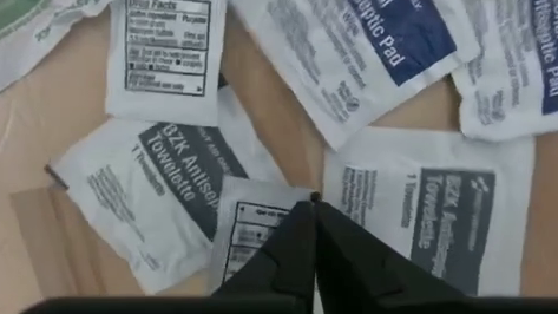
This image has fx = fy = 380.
In this image, the depth of the towelette packet at 155,184 is roughly 107 millimeters.
The depth of the small white packet at 251,230 is 109 millimeters.
Measured from the camera, the spot at pixel 241,57 is 101 millimeters away.
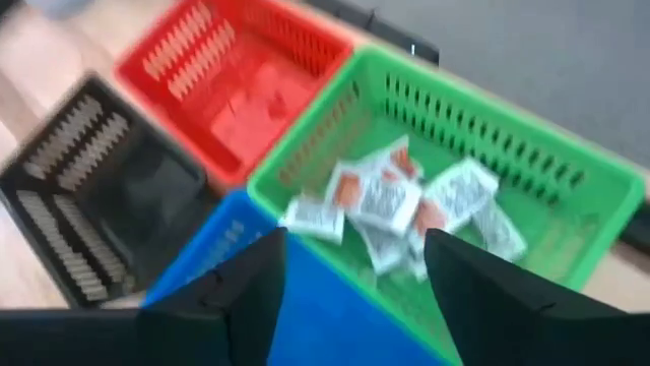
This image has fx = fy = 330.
In this image, the depth of the spot at pixel 16,156 is roughly 250 millimeters.
The depth of the spot at pixel 397,220 is 192 millimeters.
Measured from the camera, the spot at pixel 180,47 is 267 millimeters away.
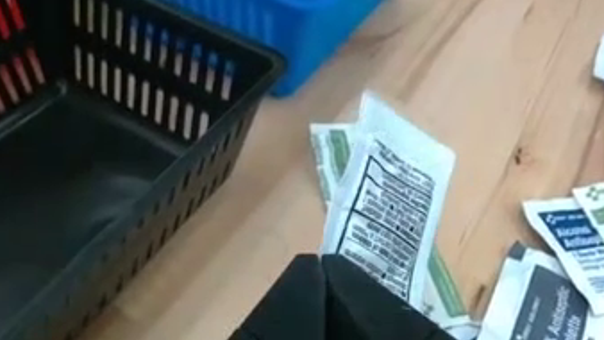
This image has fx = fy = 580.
In this image, the depth of the white packet at 390,206 is roughly 125 millimeters.
The depth of the spot at pixel 467,237 is 214 millimeters.
Measured from the camera, the spot at pixel 499,221 is 221 millimeters away.
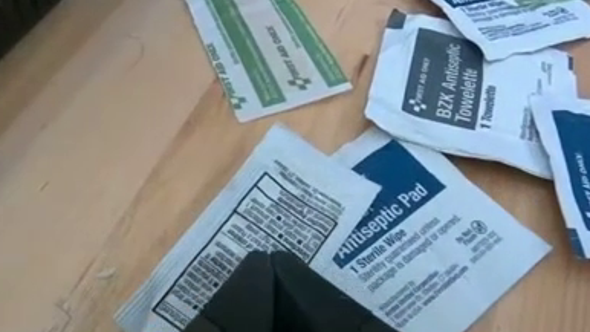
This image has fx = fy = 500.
In this image, the depth of the antiseptic pad packet at 424,242 is roughly 121 millimeters.
The depth of the spot at pixel 390,153 is 135 millimeters.
Measured from the camera, the spot at pixel 118,14 is 158 millimeters away.
